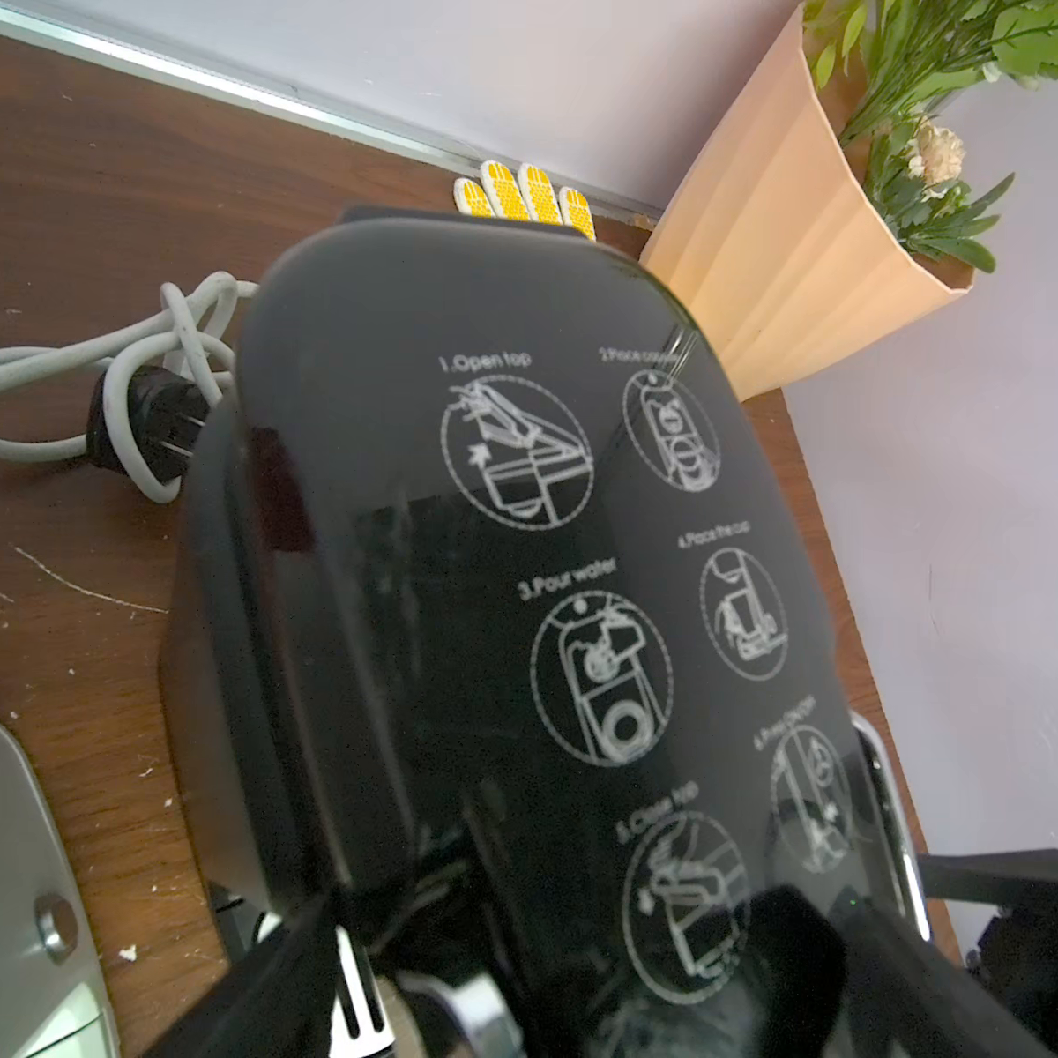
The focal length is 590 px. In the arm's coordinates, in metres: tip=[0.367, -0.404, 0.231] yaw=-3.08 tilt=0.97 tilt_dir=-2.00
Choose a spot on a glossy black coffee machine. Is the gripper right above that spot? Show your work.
Glossy black coffee machine: pixel (662, 809)
Where the gripper would land: (309, 830)
Offset right in the image ≈ -0.006 m, ignoring height (the point only appears right of the landing spot because of the viewpoint)
Offset up in the image ≈ 0.012 m
Image right, in the arm's axes = (cos(yaw), sin(yaw)) = (cos(-3.08), sin(-3.08)) = (-0.998, -0.062)
Image up, in the arm's axes = (-sin(yaw), cos(yaw)) = (0.062, -0.998)
Move = offset right × image right + offset up × image up = -0.006 × (-0.998, -0.062) + 0.012 × (0.062, -0.998) = (0.007, -0.012) m
Target = tip + move = (0.367, -0.404) + (0.007, -0.012) = (0.374, -0.416) m
Distance to move = √(0.007² + (-0.012)²) = 0.014 m
Lined up (within 0.02 m)? 0.014 < 0.02, so yes
